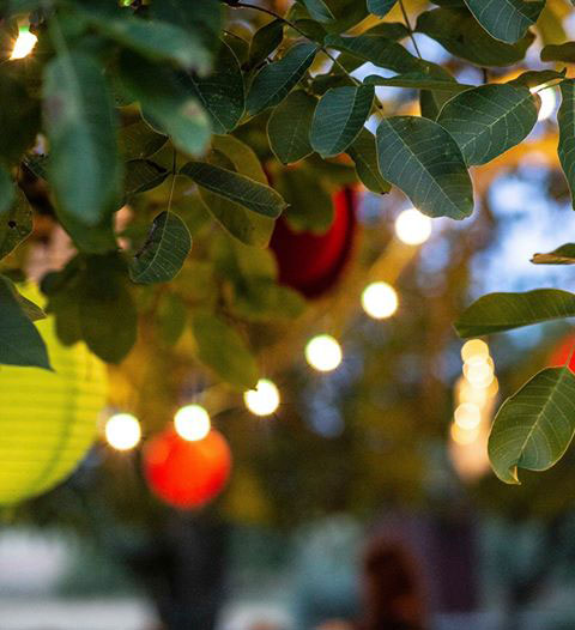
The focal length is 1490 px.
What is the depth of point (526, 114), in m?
2.171
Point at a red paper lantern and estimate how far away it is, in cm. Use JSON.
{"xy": [316, 250], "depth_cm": 324.9}
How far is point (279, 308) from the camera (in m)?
2.950
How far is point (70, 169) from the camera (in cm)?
184.7
